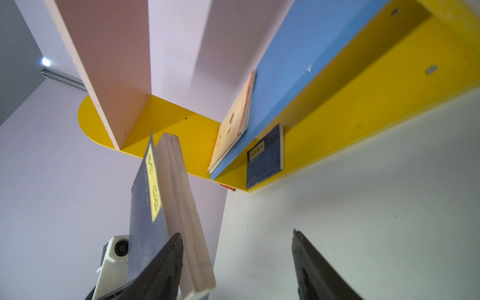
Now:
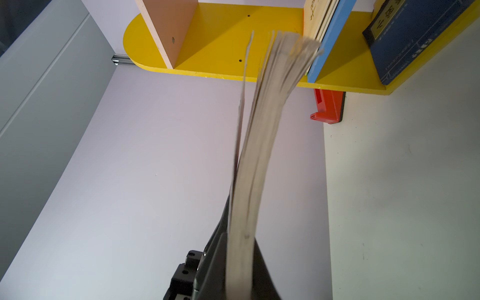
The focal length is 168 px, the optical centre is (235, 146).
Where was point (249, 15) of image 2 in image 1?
[186, 118]
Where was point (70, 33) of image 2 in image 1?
out of view
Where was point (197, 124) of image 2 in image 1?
[129, 162]
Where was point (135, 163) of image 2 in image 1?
[49, 192]
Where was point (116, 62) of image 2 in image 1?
[46, 75]
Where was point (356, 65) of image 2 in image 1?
[239, 172]
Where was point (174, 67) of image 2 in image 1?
[121, 149]
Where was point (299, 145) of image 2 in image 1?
[210, 196]
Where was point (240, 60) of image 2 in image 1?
hidden
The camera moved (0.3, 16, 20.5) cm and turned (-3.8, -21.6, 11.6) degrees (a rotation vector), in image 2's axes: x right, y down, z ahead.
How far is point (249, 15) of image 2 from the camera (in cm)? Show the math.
Same point in image 1: (186, 118)
Lens distortion: small, but non-square pixels can throw off triangulation
Depth ≈ 37.4 cm
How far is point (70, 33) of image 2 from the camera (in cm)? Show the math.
Same point in image 1: out of view, so can't triangulate
Depth ≈ 150.7 cm
